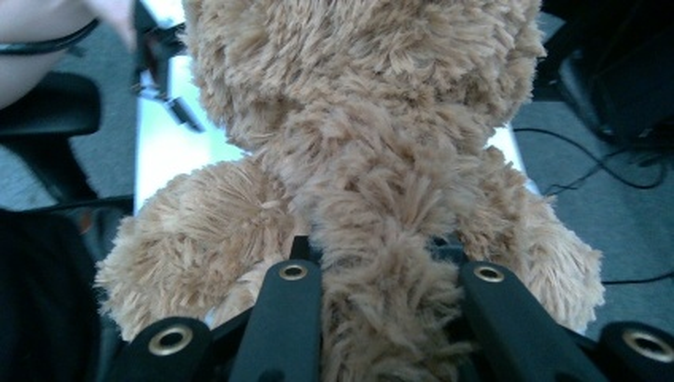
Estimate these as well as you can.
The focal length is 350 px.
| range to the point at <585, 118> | 1.5 meters |
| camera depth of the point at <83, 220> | 0.5 meters |
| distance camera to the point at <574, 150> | 1.5 meters |
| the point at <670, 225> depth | 1.4 meters |
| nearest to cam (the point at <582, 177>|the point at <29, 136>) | the point at <29, 136> |
